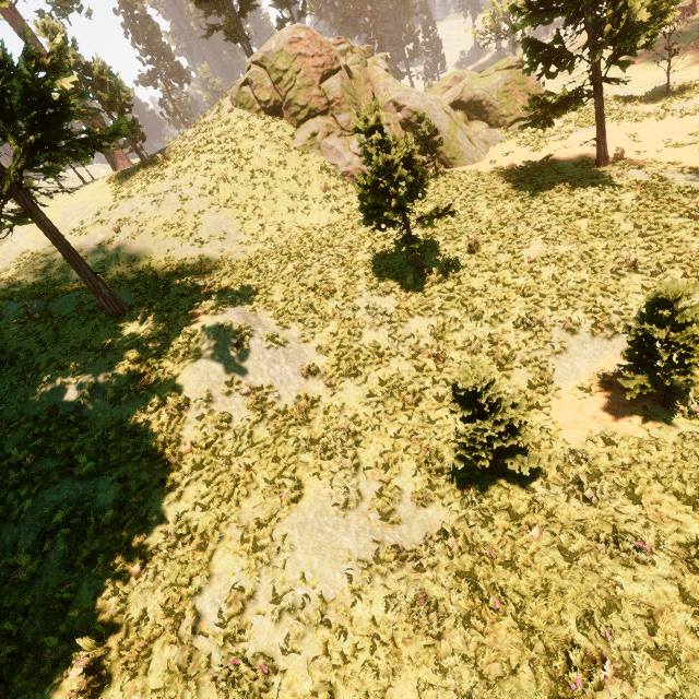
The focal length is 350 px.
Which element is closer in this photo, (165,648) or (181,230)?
(165,648)

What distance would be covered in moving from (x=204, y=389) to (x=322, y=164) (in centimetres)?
1857

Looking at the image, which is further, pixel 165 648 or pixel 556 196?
pixel 556 196

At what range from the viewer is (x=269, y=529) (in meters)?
7.70

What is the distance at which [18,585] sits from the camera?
7738mm

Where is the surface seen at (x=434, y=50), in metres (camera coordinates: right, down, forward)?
(18.75, -66.18, 77.44)

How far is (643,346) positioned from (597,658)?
6606 mm

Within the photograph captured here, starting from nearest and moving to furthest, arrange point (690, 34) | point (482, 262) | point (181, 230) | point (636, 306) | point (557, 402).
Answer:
point (557, 402) < point (636, 306) < point (482, 262) < point (181, 230) < point (690, 34)

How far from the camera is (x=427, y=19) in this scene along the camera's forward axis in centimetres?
7488

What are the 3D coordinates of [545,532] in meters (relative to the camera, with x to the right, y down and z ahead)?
(3.96, 3.70, 7.06)

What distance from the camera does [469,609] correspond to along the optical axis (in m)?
6.15

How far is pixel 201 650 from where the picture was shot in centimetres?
636

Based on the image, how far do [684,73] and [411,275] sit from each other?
33.3 metres

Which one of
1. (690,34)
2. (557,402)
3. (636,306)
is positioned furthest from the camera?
(690,34)

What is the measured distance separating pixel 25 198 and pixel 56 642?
14043 mm

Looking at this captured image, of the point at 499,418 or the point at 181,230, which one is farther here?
the point at 181,230

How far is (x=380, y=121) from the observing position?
1083 centimetres

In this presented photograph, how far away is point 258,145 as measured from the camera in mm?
23453

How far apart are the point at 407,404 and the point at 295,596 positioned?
18.9 feet

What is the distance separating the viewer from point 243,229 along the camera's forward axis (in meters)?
22.0

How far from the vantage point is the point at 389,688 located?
5.57 metres

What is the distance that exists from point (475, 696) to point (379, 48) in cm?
8217

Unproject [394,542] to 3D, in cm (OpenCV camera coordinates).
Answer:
(98, 418, 759)
